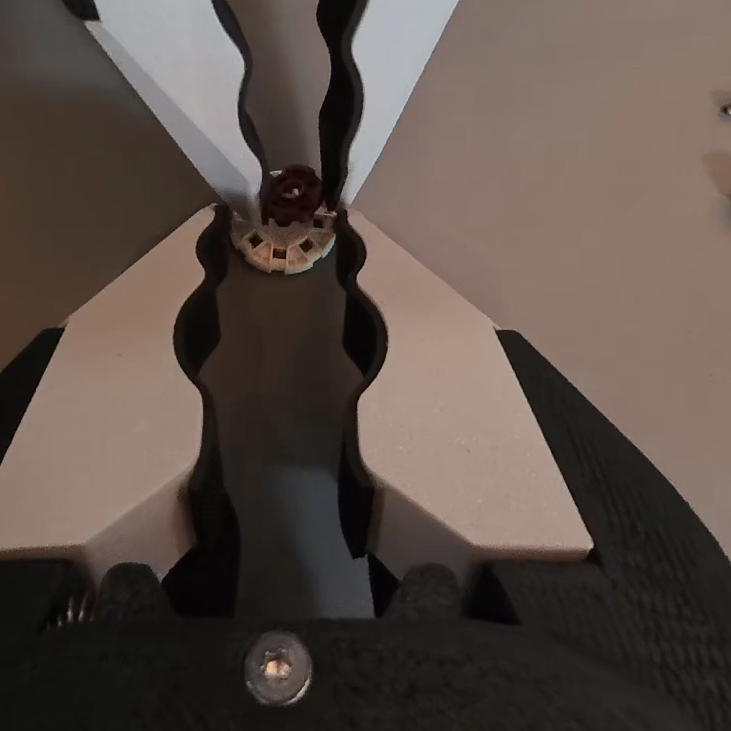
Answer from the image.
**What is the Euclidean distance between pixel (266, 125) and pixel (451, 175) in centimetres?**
5.4 cm.

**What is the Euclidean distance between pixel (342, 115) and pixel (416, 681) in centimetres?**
9.7 cm.

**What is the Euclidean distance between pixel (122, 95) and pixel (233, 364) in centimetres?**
8.3 cm.

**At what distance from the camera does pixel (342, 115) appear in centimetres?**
11.2 cm.

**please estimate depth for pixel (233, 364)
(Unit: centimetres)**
14.3 cm.

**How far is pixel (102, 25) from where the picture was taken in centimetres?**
7.9 cm.

